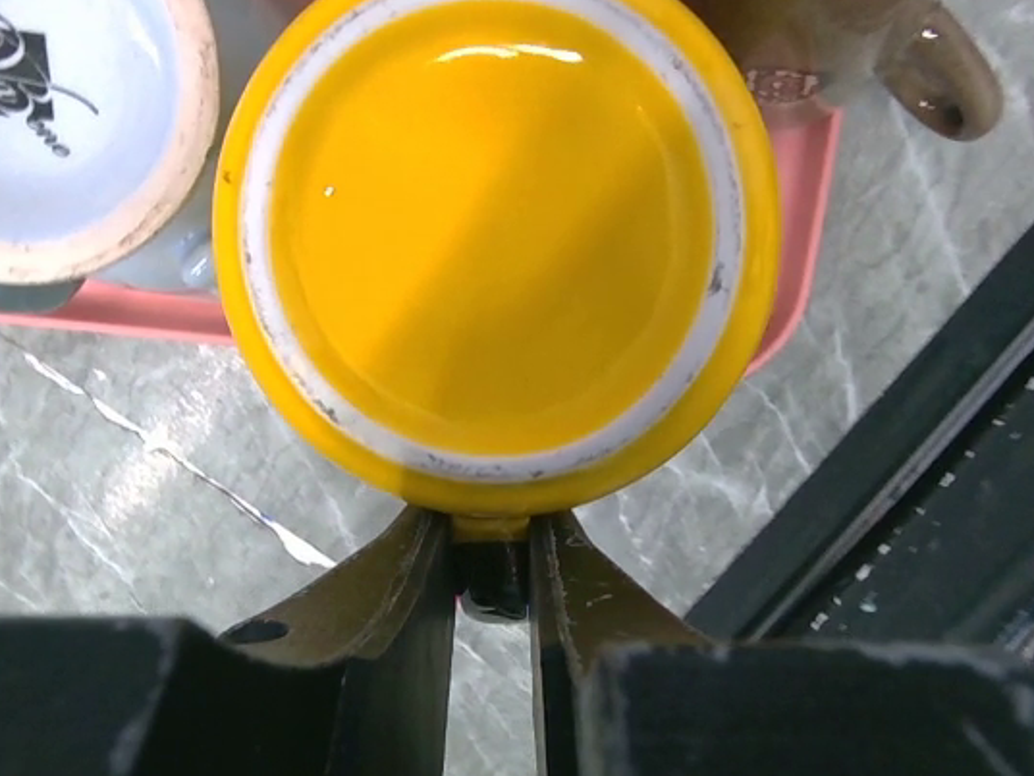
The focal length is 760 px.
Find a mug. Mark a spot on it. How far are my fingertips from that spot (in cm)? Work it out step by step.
Where the fingertips would meet: pixel (497, 494), depth ≈ 14.9 cm
Mug: pixel (498, 205), depth ≈ 10.2 cm
Ahead = object depth − fingertip depth = 10.2 − 14.9 = -4.7 cm
Right of the fingertips ≈ 0.2 cm
Down from the fingertips ≈ -4.5 cm
Distance = √(ahead² + right² + down²) = √((-4.7)² + 0.2² + (-4.5)²) = 6.5 cm
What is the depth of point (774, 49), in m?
0.149
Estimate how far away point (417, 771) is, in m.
0.086
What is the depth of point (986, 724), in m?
0.031
